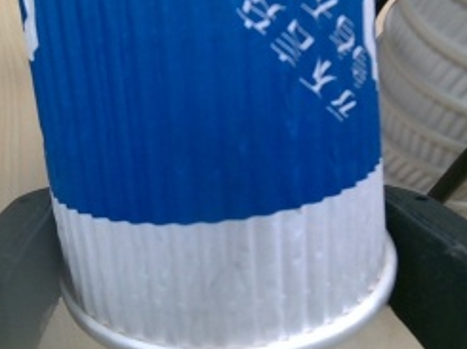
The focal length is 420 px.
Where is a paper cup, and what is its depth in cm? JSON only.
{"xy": [203, 61], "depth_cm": 5.3}
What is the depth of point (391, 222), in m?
0.084
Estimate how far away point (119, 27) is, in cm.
5.3
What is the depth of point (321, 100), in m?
0.057
